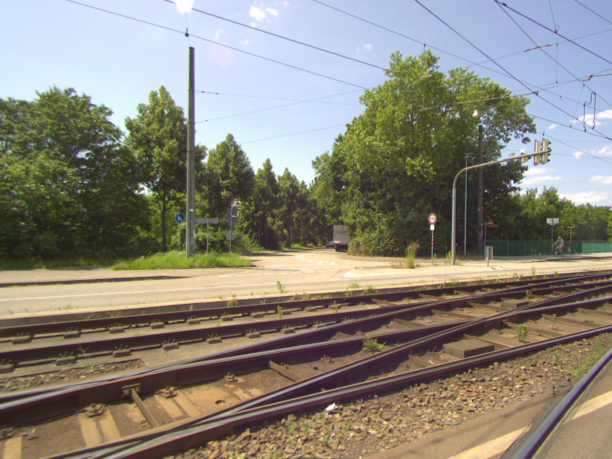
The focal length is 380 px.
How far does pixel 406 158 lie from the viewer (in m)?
31.4

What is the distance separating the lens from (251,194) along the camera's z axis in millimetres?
49171

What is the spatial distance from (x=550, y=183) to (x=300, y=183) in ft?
142

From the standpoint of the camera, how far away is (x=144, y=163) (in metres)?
26.1

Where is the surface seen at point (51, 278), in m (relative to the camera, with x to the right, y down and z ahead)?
(-8.67, 1.60, 12.96)

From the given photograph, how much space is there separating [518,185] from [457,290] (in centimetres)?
2935

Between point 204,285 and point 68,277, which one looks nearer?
point 204,285

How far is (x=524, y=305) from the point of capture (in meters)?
7.81

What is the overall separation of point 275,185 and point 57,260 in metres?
34.2

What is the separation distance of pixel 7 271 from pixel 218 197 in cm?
2475

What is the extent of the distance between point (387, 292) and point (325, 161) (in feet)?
126

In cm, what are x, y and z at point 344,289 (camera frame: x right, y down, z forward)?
(106, 158, 1025)

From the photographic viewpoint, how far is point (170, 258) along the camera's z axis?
1952 centimetres

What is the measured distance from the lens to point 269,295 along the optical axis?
9.22m

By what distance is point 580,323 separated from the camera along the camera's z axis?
700 centimetres

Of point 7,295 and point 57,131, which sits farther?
point 57,131

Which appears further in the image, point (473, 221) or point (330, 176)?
point (330, 176)

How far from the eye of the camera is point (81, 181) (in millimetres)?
26027

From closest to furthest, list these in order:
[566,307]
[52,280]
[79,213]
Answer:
[566,307] → [52,280] → [79,213]

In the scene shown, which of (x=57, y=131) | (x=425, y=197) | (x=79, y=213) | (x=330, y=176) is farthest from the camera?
(x=330, y=176)

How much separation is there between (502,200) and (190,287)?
3353 cm

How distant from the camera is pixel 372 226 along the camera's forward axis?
118 feet

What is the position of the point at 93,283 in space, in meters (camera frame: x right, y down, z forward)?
(-6.68, 1.62, 11.92)
